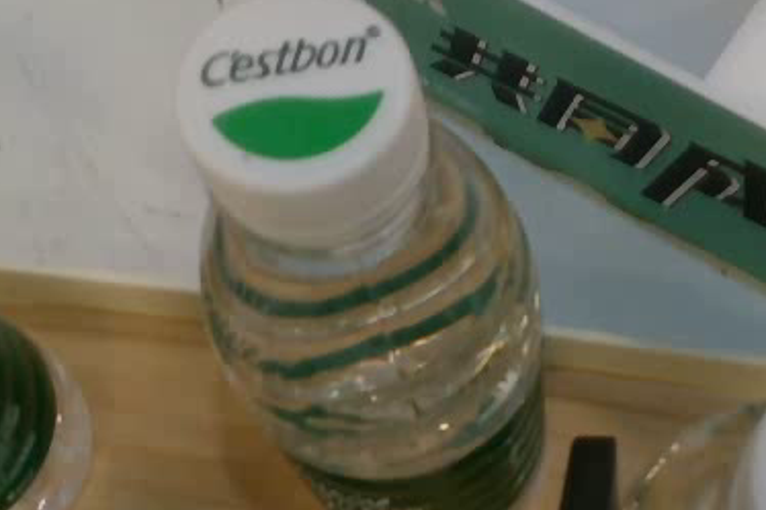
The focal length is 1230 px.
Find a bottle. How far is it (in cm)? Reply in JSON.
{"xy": [369, 281], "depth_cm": 17.9}
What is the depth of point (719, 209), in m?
0.33
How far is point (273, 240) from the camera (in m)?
0.17
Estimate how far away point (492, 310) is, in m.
0.20
